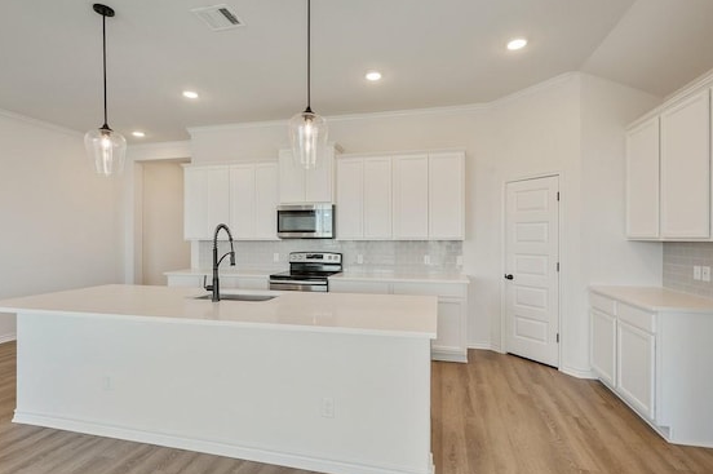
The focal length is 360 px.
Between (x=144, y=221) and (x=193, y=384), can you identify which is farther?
(x=144, y=221)

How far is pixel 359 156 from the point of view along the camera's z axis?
4.32 metres

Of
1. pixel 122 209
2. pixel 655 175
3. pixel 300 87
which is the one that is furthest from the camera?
pixel 122 209

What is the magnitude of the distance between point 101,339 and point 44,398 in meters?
0.69

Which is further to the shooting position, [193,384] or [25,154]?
[25,154]

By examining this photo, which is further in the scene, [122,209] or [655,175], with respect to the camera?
[122,209]

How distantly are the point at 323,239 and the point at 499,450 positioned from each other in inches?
123

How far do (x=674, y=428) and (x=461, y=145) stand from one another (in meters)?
3.25

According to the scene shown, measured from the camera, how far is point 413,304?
7.72 feet

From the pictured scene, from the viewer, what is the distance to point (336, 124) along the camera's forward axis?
475 centimetres

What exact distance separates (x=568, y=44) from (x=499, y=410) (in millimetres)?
3027

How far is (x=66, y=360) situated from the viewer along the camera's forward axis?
2.59 m

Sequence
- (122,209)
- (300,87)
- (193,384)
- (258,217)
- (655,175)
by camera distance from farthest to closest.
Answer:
(122,209)
(258,217)
(300,87)
(655,175)
(193,384)

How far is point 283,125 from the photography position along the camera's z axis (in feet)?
16.2

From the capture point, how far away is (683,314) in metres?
2.34

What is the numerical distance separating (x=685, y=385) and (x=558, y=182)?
6.55ft

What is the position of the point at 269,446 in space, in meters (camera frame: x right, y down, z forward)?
(-0.53, 1.27, 2.16)

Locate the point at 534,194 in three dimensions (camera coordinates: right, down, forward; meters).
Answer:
(1.92, -0.46, 3.82)

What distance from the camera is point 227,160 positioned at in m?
5.03

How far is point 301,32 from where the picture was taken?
276 cm

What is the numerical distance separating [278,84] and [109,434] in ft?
10.9

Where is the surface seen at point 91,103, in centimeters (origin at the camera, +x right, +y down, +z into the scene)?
(-312, -156, 426)

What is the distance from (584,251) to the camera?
3.41m
